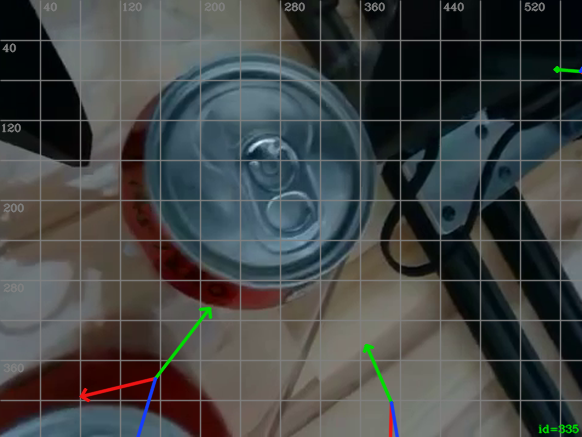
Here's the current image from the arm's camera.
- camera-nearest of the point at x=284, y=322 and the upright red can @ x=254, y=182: upright red can @ x=254, y=182
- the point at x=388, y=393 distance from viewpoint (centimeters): 22.6
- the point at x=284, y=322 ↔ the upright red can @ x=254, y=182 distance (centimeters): 14.2
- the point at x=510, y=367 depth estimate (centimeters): 24.4
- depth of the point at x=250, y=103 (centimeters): 9.0
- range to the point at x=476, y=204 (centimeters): 23.9
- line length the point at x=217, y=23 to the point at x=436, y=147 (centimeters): 15.1
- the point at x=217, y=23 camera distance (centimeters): 23.3
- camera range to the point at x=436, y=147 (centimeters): 23.8
